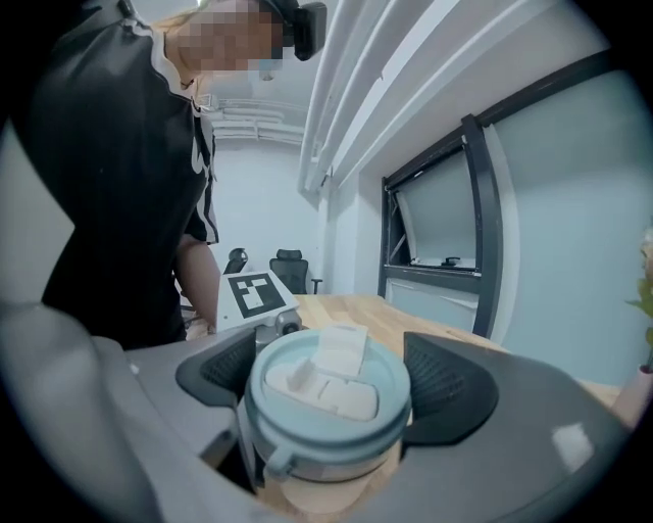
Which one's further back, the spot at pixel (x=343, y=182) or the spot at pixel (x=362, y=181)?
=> The spot at pixel (x=343, y=182)
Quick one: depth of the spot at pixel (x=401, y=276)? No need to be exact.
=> 4 ft
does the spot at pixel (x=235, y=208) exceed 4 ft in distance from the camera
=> Yes
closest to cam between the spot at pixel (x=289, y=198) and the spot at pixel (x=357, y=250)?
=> The spot at pixel (x=357, y=250)
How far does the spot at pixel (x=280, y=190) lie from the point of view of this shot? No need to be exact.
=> 7 ft
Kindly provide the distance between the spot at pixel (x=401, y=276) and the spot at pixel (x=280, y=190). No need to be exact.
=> 7 ft
